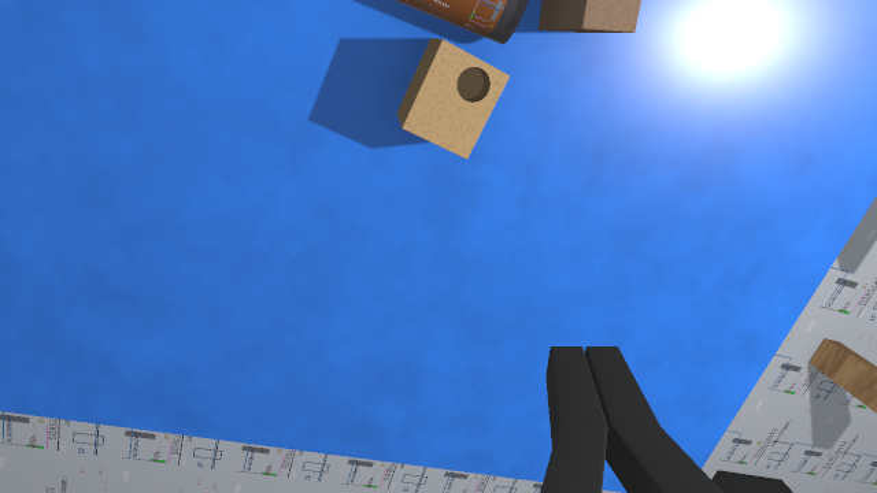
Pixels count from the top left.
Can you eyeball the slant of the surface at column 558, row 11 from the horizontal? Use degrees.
roughly 90 deg
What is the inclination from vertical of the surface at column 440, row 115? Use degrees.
roughly 90 deg
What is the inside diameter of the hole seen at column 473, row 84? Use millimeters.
roughly 25 millimeters
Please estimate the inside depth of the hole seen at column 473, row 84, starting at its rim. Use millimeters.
roughly 24 millimeters
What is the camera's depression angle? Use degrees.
roughly 66 deg
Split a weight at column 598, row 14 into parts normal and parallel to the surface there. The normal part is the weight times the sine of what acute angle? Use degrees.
roughly 90 deg
